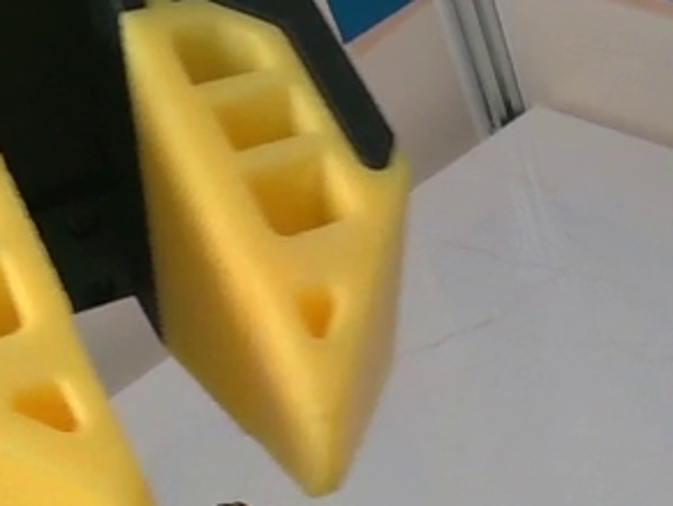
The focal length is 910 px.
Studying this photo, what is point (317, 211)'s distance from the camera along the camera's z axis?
11.3cm

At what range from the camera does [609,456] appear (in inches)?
21.12

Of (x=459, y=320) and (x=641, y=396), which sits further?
(x=459, y=320)

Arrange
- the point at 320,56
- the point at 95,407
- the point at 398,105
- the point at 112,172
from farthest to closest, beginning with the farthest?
the point at 398,105 → the point at 112,172 → the point at 320,56 → the point at 95,407

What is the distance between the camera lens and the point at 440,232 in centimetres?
78.0

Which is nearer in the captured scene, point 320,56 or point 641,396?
point 320,56

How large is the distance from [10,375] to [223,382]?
0.123 ft

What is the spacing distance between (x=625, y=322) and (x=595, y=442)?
0.344 ft

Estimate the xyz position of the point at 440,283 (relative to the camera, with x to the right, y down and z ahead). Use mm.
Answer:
(81, 25, 724)

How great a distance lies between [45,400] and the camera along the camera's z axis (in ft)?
0.291

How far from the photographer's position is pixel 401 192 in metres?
0.111

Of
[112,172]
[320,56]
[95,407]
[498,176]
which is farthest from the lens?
[498,176]

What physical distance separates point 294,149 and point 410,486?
19.39 inches

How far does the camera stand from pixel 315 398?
0.093 metres

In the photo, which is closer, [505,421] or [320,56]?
[320,56]

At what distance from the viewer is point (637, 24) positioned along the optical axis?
718 millimetres

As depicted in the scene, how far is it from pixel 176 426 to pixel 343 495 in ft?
0.583

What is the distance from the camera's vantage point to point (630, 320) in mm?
619

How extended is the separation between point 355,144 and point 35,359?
46mm

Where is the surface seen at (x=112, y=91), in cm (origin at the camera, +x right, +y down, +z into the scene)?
(-3.3, -2.4, 13.4)

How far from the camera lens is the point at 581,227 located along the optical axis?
715 mm

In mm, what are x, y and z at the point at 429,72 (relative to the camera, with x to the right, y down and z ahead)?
(88, -172, 895)

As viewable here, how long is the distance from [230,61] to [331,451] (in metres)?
0.056
